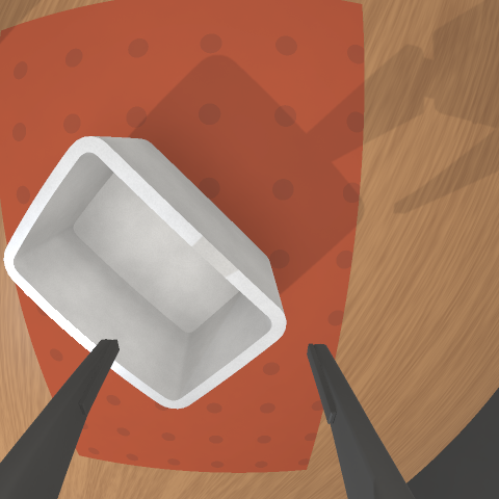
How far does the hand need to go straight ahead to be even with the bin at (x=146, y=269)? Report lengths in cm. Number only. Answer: 8.6
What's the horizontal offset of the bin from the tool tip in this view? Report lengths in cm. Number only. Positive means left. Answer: 5.2
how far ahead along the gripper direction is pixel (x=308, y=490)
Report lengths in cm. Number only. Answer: 8.6
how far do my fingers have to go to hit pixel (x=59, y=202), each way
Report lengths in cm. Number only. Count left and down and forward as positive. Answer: [7.8, -6.2, 2.9]
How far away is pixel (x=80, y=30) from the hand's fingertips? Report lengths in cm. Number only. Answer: 21.9
